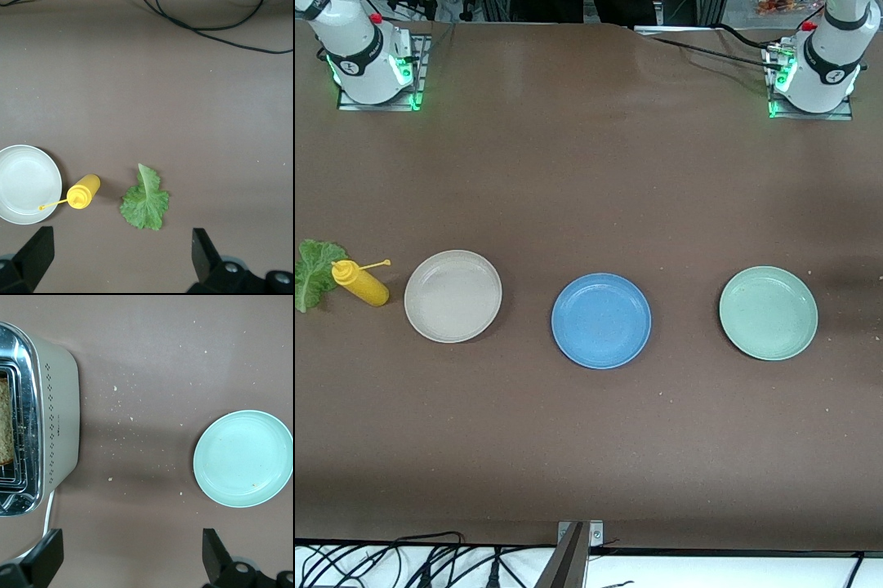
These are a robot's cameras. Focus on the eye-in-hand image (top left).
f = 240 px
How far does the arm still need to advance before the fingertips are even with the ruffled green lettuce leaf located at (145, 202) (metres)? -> approximately 0.397 metres
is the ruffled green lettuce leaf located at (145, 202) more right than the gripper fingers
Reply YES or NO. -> YES
